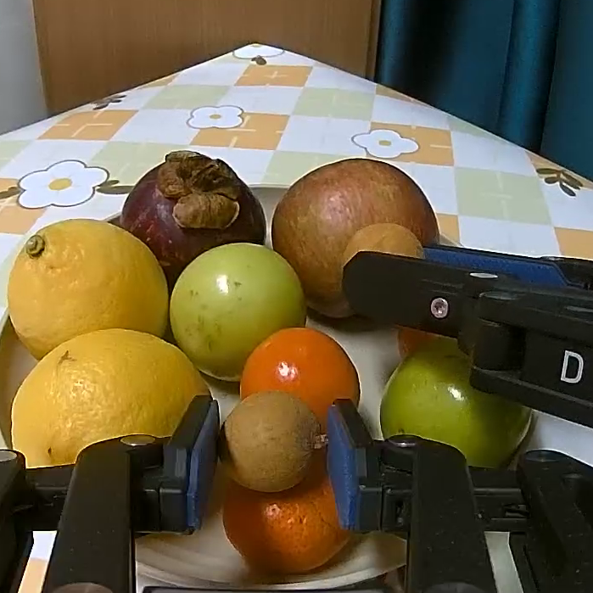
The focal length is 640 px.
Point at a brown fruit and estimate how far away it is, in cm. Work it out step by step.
Location: (269, 429)
Endpoints: (249, 489), (286, 393)
Apparent size = sqrt((286 - 249)^2 + (489 - 393)^2) = 103 px
True size ≈ 2.3 cm
Depth = focal length * true size / apparent size = 640 * 2.3 / 103 = 14.3 cm
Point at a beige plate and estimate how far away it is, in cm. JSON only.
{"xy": [170, 559], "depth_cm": 14.9}
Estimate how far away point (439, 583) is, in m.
0.063
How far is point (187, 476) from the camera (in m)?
0.104
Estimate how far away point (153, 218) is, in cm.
22.5
